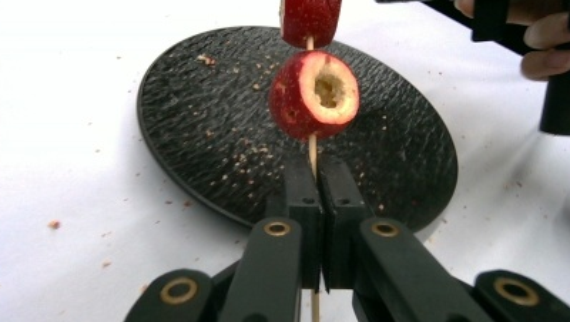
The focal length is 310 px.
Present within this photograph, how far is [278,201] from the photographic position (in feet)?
0.293

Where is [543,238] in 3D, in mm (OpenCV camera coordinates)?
(169, 51, 202)

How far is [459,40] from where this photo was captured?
42.3 cm

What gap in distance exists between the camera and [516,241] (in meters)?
0.196

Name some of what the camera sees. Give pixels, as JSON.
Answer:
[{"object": "skewer", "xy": [312, 157]}]

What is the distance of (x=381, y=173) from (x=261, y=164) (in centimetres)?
7.5

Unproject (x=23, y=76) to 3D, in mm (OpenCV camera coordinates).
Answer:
(-171, -55, 197)

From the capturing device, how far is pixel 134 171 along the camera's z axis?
0.550 ft

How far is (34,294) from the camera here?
119 millimetres

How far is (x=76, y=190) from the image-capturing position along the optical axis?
152 mm

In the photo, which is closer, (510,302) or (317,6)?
(510,302)

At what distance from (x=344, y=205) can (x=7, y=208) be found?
0.511 feet

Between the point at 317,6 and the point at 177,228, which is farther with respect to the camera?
the point at 177,228

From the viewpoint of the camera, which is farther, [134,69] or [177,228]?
[134,69]

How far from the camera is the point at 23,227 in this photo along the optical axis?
0.135 metres

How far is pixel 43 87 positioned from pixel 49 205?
0.312ft

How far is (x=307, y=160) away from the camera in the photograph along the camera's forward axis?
0.102 metres

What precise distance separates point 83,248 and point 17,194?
46 millimetres
